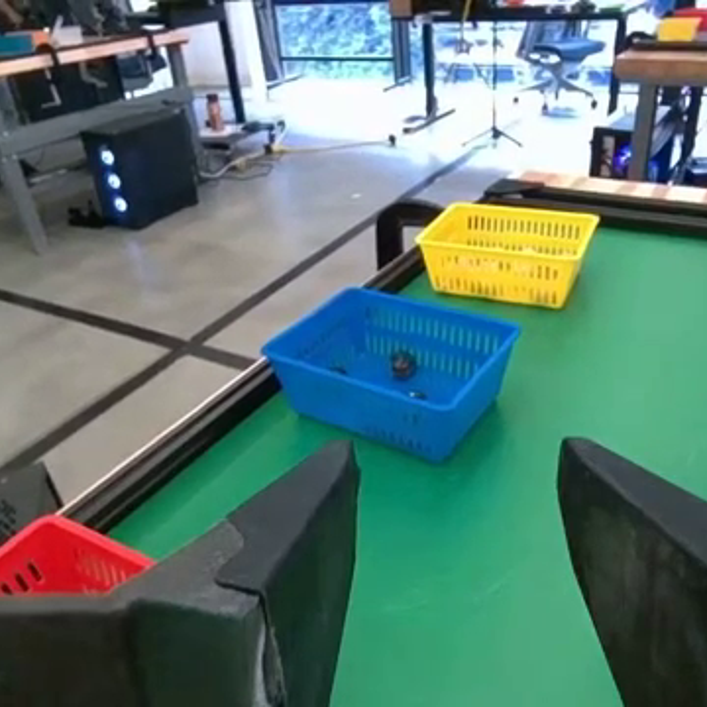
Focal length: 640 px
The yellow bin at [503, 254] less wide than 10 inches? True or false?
true
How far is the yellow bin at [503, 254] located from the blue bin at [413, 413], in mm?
About 239 millimetres.
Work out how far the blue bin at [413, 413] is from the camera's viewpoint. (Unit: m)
That's 0.408 metres.
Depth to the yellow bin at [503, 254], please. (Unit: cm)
Its depth is about 58.7 centimetres.
